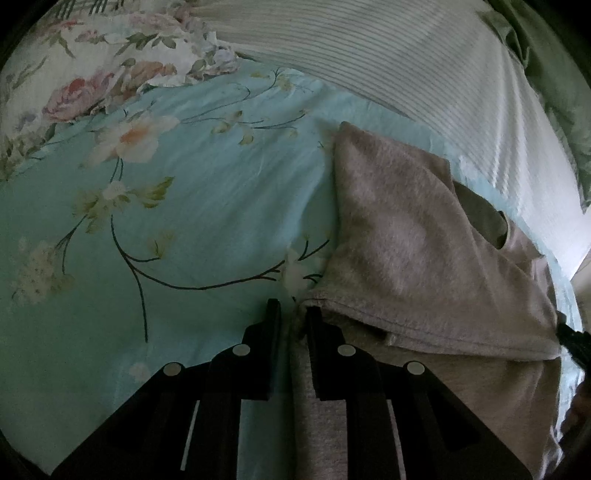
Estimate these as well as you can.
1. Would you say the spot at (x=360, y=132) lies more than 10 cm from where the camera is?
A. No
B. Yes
B
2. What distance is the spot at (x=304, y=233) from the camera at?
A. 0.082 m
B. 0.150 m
B
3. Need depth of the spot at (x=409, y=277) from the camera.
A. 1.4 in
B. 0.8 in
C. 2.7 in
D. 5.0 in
D
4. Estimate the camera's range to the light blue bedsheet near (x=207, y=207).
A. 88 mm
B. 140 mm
B
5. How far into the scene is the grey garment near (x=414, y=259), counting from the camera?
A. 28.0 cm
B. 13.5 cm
B
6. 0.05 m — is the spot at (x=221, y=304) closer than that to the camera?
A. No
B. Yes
A
